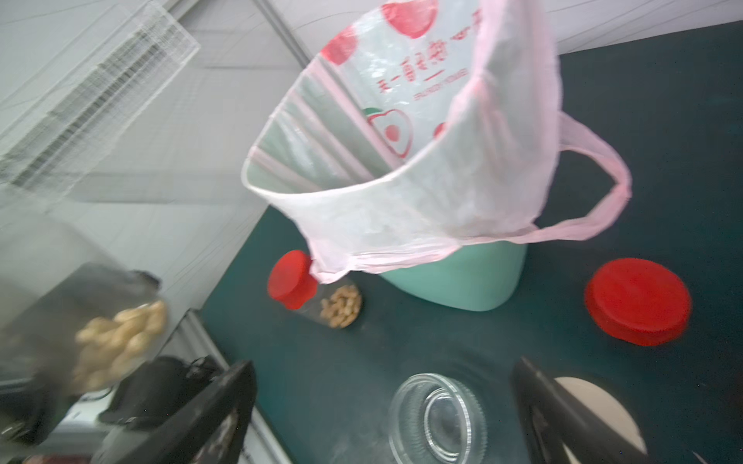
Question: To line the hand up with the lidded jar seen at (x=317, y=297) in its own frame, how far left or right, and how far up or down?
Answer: Left: 0.087 m, down: 0.148 m.

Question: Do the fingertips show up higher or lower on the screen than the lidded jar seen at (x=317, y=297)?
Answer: Lower.

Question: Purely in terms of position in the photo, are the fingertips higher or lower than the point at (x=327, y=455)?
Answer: Higher.

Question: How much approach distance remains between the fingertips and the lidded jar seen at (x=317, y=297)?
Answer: 0.209 m.

